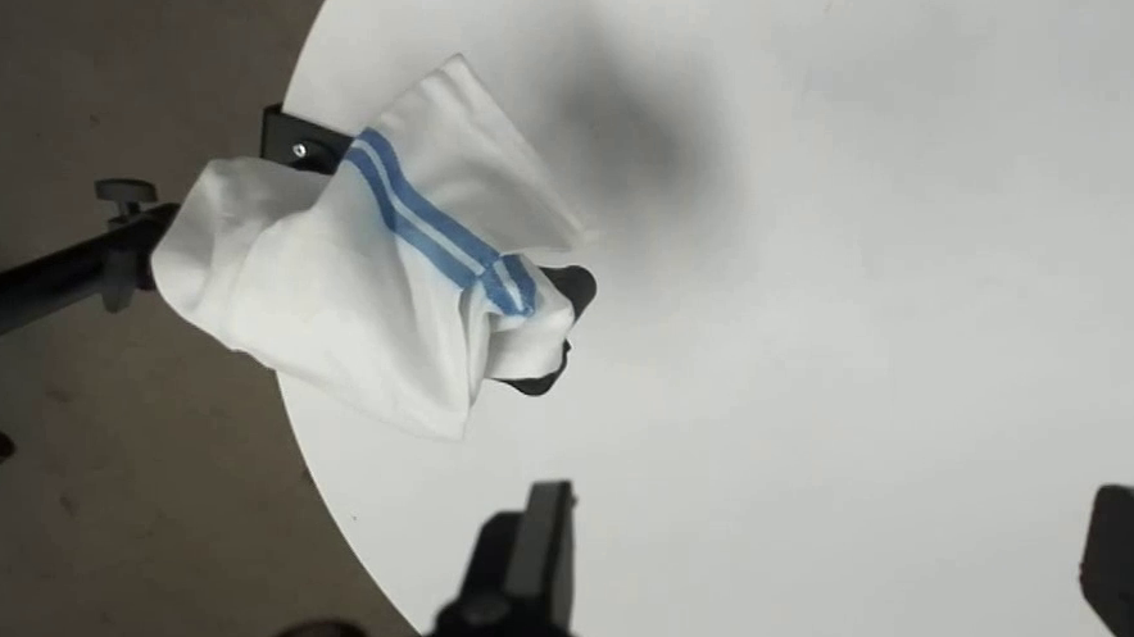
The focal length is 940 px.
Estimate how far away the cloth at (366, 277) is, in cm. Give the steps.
True size: about 18.4 cm
Endpoints: (253, 356), (538, 159)
Size in pixels = sqrt((538 - 253)^2 + (356 - 159)^2) = 346 px
Depth = focal length * true size / size in pixels = 940 * 18.4 / 346 = 50.0 cm
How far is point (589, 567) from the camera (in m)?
0.830
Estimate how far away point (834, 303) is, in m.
0.674
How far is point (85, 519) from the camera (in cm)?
204.6
